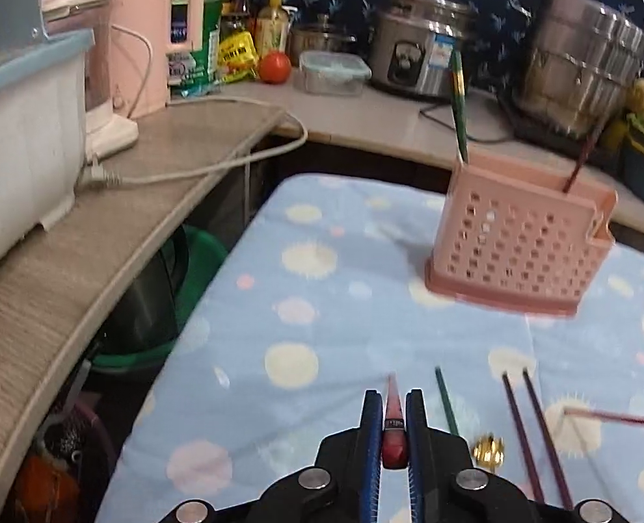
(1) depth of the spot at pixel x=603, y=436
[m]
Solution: 0.269
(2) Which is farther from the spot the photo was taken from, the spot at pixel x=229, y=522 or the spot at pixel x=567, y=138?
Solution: spot at pixel x=567, y=138
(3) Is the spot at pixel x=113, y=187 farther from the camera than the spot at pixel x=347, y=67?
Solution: no
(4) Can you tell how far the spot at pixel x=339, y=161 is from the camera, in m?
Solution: 0.693
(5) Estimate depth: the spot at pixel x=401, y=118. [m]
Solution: 0.746
